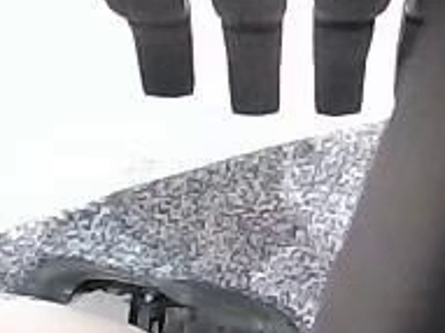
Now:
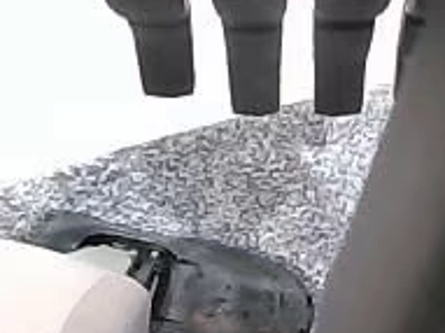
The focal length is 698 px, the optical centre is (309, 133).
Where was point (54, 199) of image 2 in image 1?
[47, 243]
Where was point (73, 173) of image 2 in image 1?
[66, 218]
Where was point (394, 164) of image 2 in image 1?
on the gripper
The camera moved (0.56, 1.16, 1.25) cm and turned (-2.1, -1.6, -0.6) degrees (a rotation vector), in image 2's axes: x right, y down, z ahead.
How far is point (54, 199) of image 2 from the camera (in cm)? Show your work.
Match in image 1: (47, 243)
Lens distortion: small
Without the rotation = (47, 243) rotated by (2.1, 1.6, 0.6) degrees = (69, 213)
Disparity in x = 69 - 54 = 15 px
Pixels from centre = 69 - 309 = -240 px
Depth = (focal length * move right - pixels from centre * move ahead) / disparity = (698 * 0.56 - (-240) * 1.25) / 15 = (390.88 - (-300)) / 15 = 690.88 / 15 = 46.1 cm
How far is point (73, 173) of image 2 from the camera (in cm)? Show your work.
Match in image 1: (66, 218)
Lens distortion: small
Without the rotation = (66, 218) rotated by (2.1, 1.6, 0.6) degrees = (88, 189)
Disparity in y = 189 - 173 = 16 px
Pixels from centre = 189 - 133 = 56 px
Depth = (focal length * move down - pixels from centre * move ahead) / disparity = (698 * 1.16 - 56 * 1.25) / 16 = (809.68 - 70) / 16 = 739.68 / 16 = 46.2 cm
